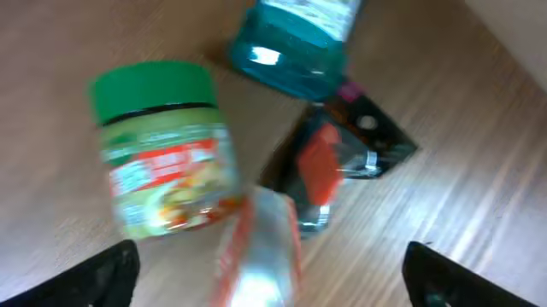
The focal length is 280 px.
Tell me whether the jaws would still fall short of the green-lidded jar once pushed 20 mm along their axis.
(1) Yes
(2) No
(1) Yes
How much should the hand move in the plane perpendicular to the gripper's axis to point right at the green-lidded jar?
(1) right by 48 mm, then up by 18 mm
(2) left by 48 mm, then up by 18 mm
(2) left by 48 mm, then up by 18 mm
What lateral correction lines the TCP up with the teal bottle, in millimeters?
right by 10 mm
